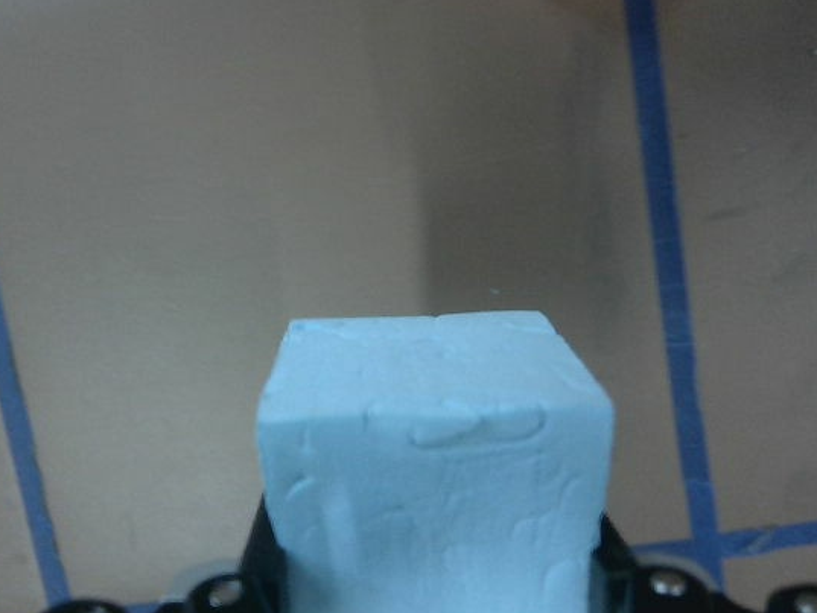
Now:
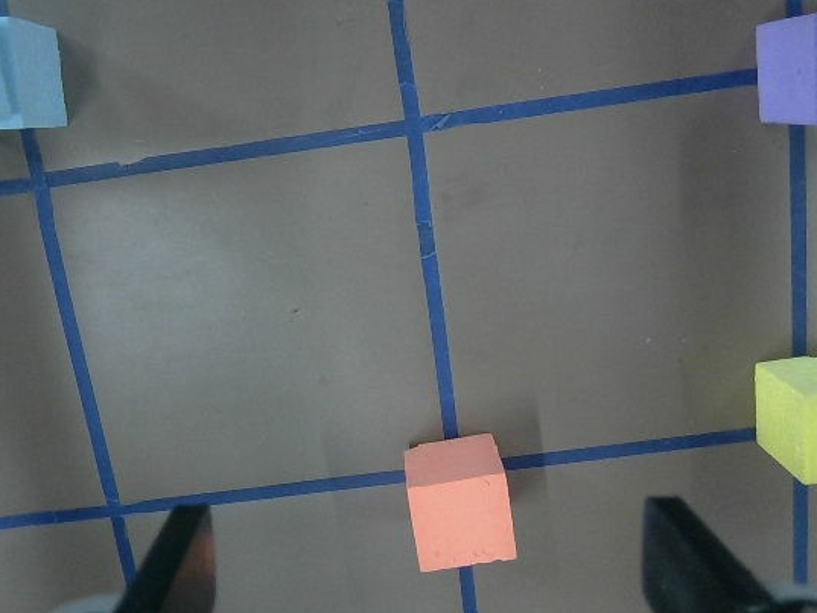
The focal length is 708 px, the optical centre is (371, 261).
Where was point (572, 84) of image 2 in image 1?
out of view
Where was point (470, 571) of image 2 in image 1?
out of view
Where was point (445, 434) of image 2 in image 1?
out of view
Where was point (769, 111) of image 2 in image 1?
out of view
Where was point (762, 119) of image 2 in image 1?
out of view
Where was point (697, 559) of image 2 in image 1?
on the gripper
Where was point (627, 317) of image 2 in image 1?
out of view
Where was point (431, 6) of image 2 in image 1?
[741, 356]
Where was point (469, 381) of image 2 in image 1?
out of view
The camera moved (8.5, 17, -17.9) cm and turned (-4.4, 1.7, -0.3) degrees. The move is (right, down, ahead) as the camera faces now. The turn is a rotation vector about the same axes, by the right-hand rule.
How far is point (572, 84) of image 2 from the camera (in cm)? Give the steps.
Same point in image 1: out of view, so can't triangulate
Depth by eye ≈ 43.8 cm
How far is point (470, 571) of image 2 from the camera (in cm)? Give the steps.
Same point in image 1: out of view, so can't triangulate
Depth by eye ≈ 50.8 cm
